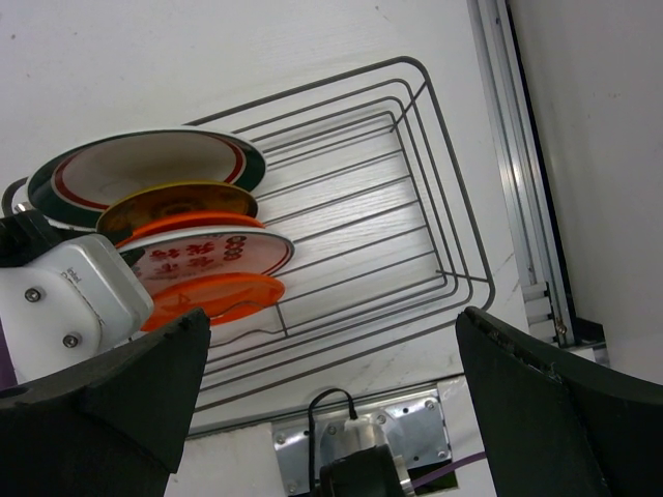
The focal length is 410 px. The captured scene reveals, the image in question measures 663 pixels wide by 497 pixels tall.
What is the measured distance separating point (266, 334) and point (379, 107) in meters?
0.298

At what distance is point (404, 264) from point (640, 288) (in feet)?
0.782

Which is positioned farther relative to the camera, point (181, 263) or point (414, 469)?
point (414, 469)

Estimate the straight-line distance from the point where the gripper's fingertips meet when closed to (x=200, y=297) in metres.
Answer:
0.245

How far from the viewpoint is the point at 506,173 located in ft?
1.611

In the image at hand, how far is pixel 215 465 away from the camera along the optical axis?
47.6 centimetres

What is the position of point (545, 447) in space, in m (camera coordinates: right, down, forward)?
(0.045, 0.042, 0.086)

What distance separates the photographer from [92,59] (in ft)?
1.529

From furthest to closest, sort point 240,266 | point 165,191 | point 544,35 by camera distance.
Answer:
point 544,35 > point 240,266 > point 165,191

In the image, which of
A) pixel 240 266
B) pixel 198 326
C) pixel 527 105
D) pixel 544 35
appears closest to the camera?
pixel 198 326

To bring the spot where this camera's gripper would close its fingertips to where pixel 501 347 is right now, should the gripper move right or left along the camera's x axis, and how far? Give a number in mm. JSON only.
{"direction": "right", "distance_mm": 46}

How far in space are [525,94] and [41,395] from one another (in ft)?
1.856

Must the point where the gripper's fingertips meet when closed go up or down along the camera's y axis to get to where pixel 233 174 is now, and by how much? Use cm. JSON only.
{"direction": "up", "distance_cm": 10.0}

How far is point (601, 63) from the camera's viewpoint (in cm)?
38.3

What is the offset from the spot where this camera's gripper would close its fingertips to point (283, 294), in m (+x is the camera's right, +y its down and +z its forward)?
(-0.060, 0.027, 0.328)

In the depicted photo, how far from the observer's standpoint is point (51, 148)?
46.7 centimetres

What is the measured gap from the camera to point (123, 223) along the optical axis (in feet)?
1.202

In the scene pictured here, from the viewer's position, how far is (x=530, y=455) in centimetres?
9.3

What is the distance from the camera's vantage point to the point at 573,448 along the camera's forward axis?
76mm

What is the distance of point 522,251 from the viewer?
498 mm

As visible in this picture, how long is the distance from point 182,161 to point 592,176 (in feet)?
1.373

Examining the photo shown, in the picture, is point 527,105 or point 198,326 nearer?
point 198,326

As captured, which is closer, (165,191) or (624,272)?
(165,191)

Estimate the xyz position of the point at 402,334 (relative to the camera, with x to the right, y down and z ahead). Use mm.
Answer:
(78, 99, 483)

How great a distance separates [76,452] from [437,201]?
44.9cm

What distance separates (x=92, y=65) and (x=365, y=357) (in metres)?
0.465

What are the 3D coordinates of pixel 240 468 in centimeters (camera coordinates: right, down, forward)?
(-11.3, 25.7, 47.7)
